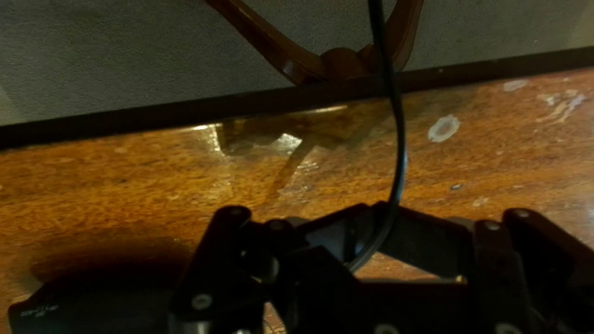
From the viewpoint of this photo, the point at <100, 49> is 31.8 inches away.
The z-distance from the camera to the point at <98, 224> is 6.6 inches.
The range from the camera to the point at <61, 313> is 6.9 inches.
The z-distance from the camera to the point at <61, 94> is 33.9 inches.
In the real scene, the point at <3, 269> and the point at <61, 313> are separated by 1.5 inches, point to point.
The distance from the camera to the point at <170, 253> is 7.6 inches.
